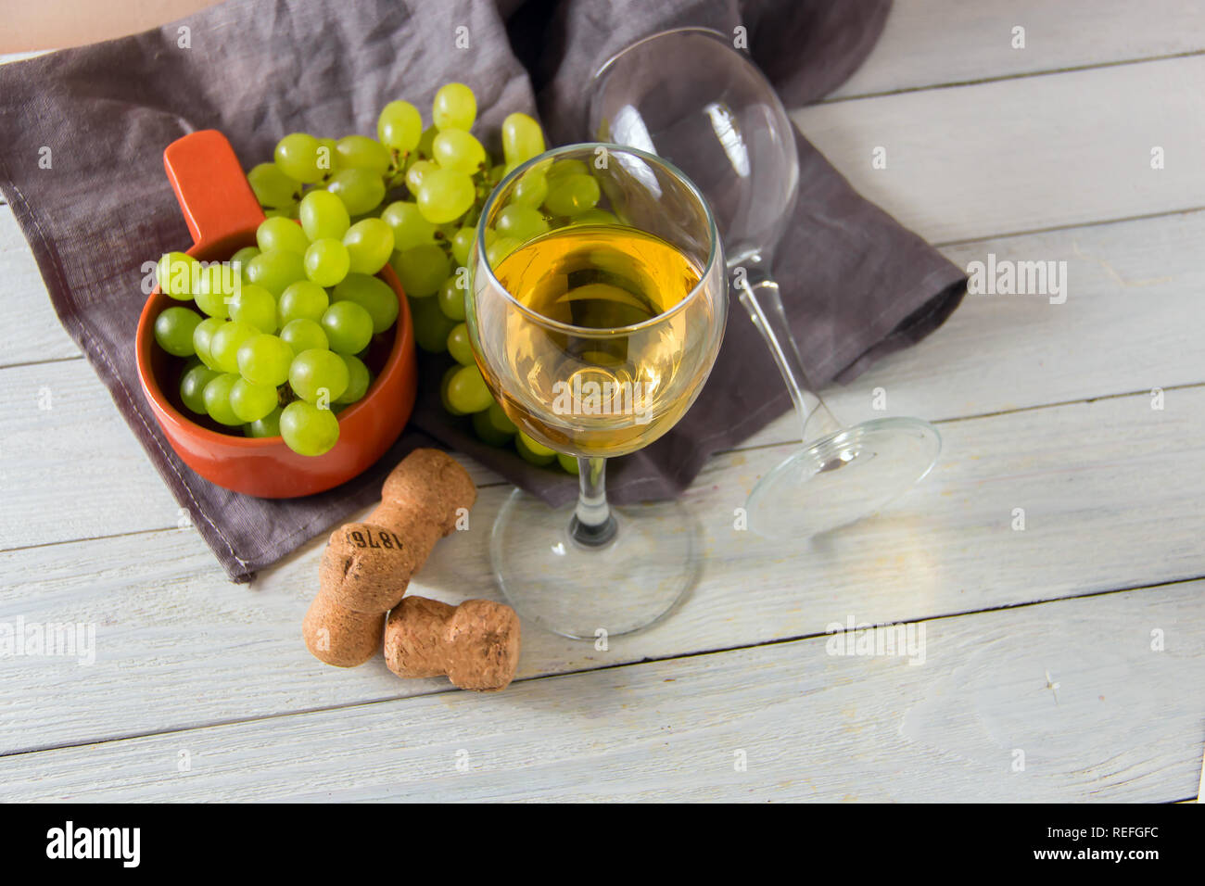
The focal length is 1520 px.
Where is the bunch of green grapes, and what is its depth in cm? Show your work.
Pixel: (428, 221)
Opposite edges: (377, 120), (577, 470)
Apparent span = sqrt((577 - 377)^2 + (470 - 120)^2) = 403 px
Real span ≈ 14.9 cm
Depth = focal length * real span / apparent span = 1520 * 14.9 / 403 = 56.2 cm
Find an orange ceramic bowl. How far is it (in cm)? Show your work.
Pixel: (158, 372)
Opposite edges: (172, 144), (324, 487)
Apparent span = sqrt((324 - 172)^2 + (487 - 144)^2) = 375 px
Real span ≈ 13.4 cm
Depth = focal length * real span / apparent span = 1520 * 13.4 / 375 = 54.3 cm
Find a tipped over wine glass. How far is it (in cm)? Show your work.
Pixel: (750, 227)
Opposite edges: (663, 31), (862, 516)
Apparent span = sqrt((862 - 663)^2 + (516 - 31)^2) = 524 px
Real span ≈ 18.8 cm
Depth = focal length * real span / apparent span = 1520 * 18.8 / 524 = 54.5 cm
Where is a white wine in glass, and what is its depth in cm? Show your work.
Pixel: (597, 369)
Opposite edges: (593, 637), (597, 145)
Apparent span = sqrt((597 - 593)^2 + (637 - 145)^2) = 492 px
Real span ≈ 14.8 cm
Depth = focal length * real span / apparent span = 1520 * 14.8 / 492 = 45.7 cm
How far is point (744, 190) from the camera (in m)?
0.54
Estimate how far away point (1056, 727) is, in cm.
51.5
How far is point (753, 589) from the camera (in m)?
0.54
